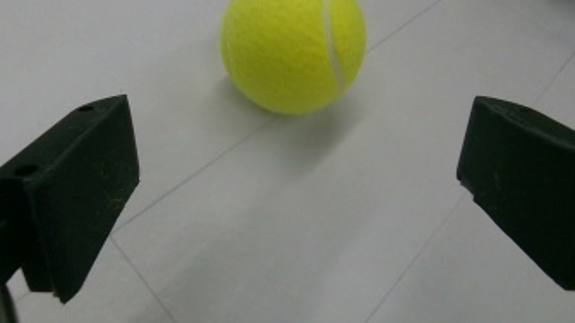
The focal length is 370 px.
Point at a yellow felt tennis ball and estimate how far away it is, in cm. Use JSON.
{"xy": [294, 24], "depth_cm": 14.2}
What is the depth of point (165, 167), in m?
0.17
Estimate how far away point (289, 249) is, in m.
0.15
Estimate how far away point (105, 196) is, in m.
0.08
